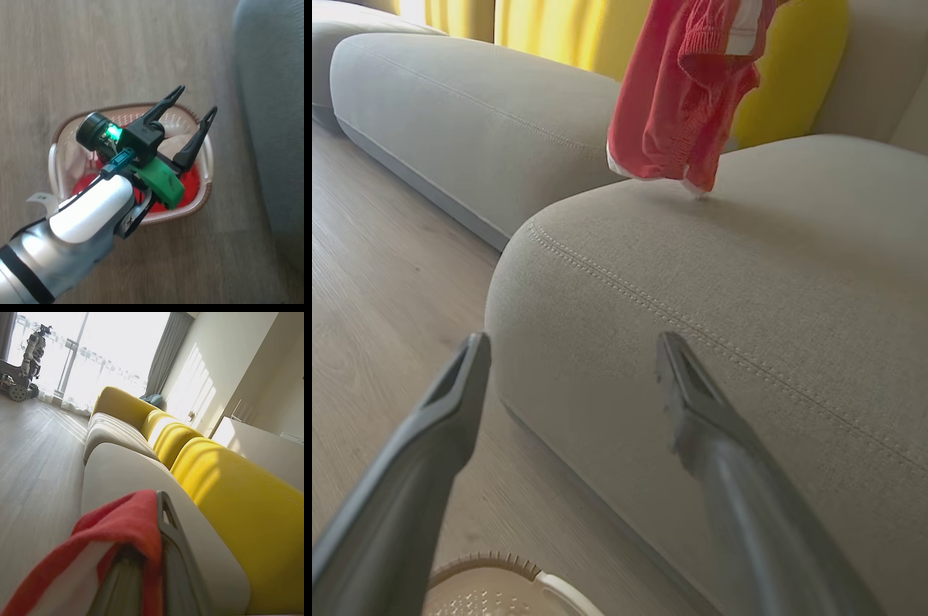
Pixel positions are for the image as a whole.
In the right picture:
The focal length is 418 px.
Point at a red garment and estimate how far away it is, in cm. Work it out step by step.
Position in the image: (678, 94)
Edge pixels: (630, 61), (742, 100)
Size in the image = sqrt((742 - 630)**2 + (100 - 61)**2) = 119 px
Actual size ~ 11.2 cm
Depth = focal length * actual size / size in the image = 418 * 11.2 / 119 = 39.3 cm
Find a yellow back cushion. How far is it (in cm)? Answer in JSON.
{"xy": [801, 68], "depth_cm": 100.6}
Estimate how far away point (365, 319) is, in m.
0.773
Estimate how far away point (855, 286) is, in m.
0.359
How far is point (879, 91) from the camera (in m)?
1.088
